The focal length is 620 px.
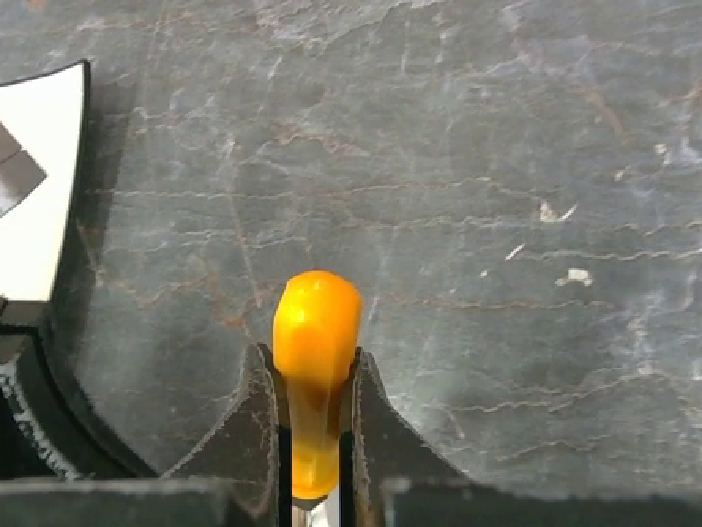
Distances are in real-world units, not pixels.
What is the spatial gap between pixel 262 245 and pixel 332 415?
0.460 ft

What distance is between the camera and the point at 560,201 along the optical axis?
22.0 centimetres

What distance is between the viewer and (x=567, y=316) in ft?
0.683

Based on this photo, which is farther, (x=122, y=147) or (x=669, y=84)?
(x=122, y=147)

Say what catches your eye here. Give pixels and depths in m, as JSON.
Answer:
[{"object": "small screwdriver", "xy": [316, 324], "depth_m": 0.115}]

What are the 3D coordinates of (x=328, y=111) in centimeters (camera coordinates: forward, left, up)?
(26.7, 1.0, 6.5)

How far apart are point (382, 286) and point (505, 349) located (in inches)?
2.02

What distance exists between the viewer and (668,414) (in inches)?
7.46

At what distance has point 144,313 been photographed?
27.3 centimetres

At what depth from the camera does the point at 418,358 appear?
222mm

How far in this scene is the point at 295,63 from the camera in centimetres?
28.1

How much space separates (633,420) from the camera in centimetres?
19.2

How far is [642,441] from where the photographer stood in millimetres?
190

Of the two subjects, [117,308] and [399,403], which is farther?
[117,308]

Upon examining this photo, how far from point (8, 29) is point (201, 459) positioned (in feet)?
1.254

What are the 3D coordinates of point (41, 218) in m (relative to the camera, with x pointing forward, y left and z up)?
(0.290, 0.148, 0.022)

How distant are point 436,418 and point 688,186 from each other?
114mm

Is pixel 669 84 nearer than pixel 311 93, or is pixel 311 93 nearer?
pixel 669 84
